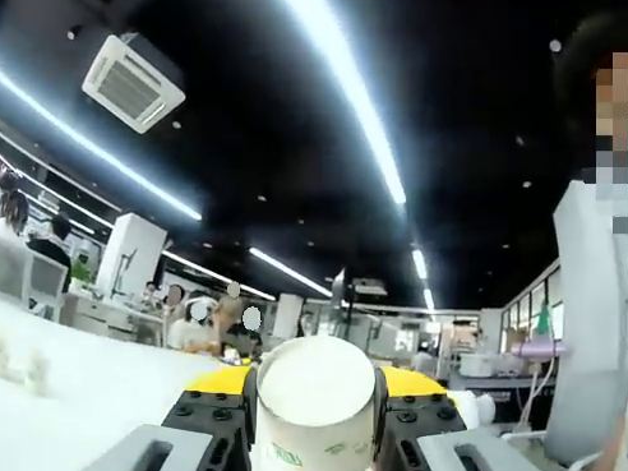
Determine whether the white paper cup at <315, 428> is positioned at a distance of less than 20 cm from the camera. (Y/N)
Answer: Y
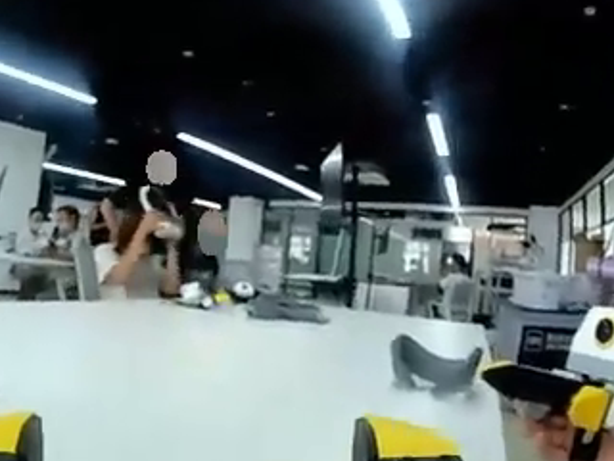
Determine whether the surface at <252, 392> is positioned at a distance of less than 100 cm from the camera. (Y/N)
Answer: Y
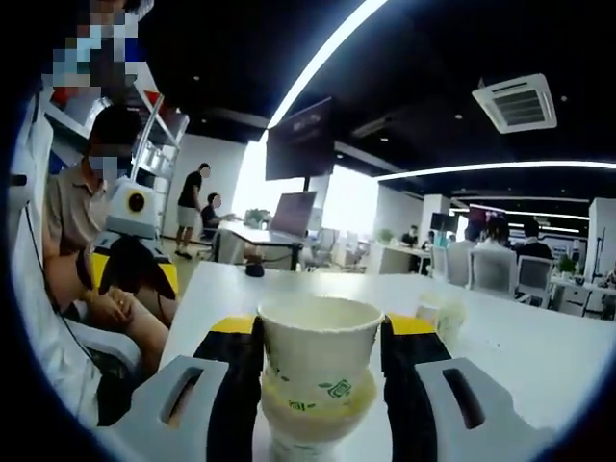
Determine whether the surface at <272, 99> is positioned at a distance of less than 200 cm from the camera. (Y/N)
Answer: N
